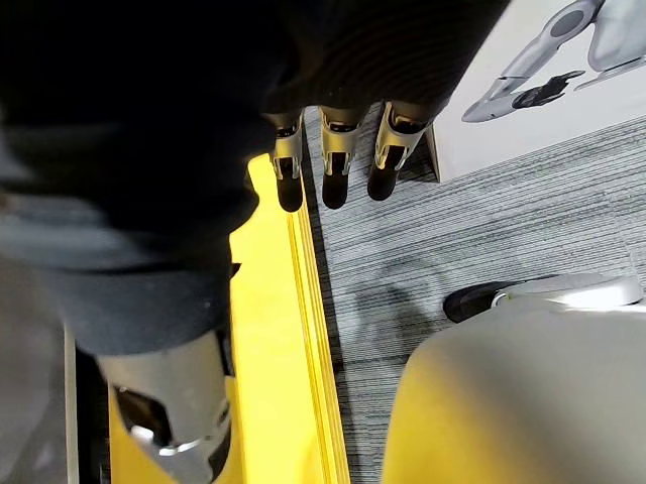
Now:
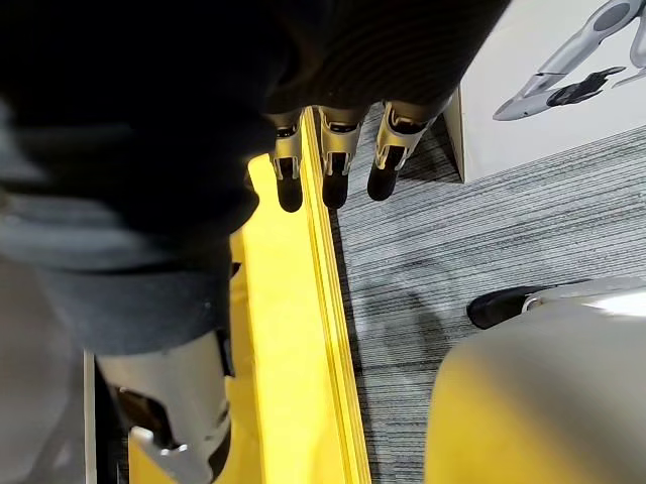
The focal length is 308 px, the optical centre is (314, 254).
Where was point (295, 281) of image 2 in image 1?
[274, 278]
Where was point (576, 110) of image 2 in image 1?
[541, 112]
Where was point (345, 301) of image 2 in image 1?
[326, 299]
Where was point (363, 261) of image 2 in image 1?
[344, 259]
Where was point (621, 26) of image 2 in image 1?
[577, 32]
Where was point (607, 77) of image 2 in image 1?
[567, 80]
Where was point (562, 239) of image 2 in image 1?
[532, 236]
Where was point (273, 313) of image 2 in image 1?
[252, 309]
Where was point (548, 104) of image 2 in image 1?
[514, 106]
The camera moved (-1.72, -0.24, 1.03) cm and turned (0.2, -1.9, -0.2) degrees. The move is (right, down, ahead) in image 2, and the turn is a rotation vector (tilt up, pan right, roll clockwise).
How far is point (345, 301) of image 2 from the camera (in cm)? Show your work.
Match in image 1: (326, 299)
Lens distortion: small
With the camera's turn undone = (326, 299) rotated by (-0.2, 1.9, 0.2) degrees = (336, 300)
Parallax in x = 336 - 345 = -9 px, too small to triangulate
Depth ≈ 66.1 cm
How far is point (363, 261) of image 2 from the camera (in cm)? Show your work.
Match in image 1: (344, 259)
Lens distortion: small
With the camera's turn undone = (344, 259) rotated by (-0.2, 1.9, 0.2) degrees = (354, 260)
Parallax in x = 354 - 363 = -9 px, too small to triangulate
Depth ≈ 65.1 cm
